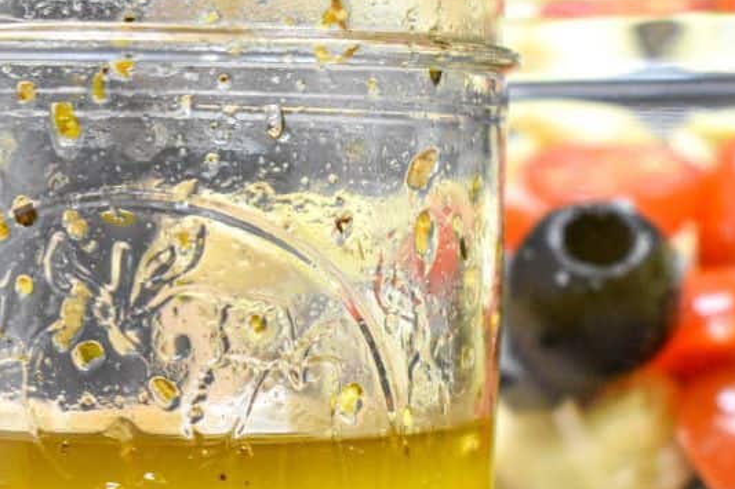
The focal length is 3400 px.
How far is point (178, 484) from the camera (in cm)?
35.6
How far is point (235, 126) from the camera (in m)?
0.356
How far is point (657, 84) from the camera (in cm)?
43.4
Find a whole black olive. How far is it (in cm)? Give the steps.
Position in the image: (590, 298)
Opposite edges: (542, 389), (636, 211)
Apparent size = √((636 - 542)² + (389 - 211)²) = 201 px
True size ≈ 2.5 cm
Depth = focal length × true size / apparent size = 3400 × 2.5 / 201 = 42.3 cm
